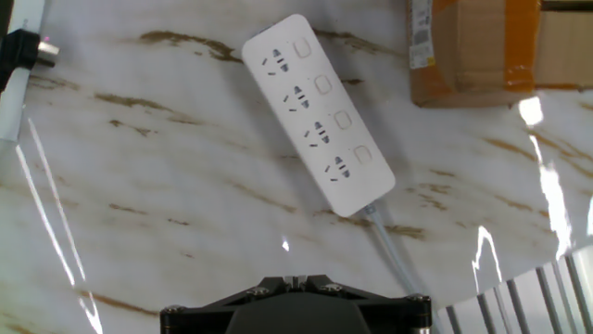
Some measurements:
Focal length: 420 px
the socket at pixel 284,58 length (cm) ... 20.6
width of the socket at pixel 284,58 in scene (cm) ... 7.3
